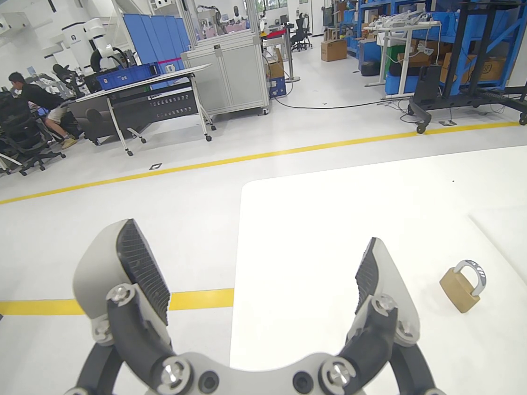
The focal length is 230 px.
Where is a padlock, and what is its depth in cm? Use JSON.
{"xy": [461, 288], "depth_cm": 24.5}
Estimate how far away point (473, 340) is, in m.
0.230
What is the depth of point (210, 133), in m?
2.774
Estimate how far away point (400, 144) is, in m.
1.865
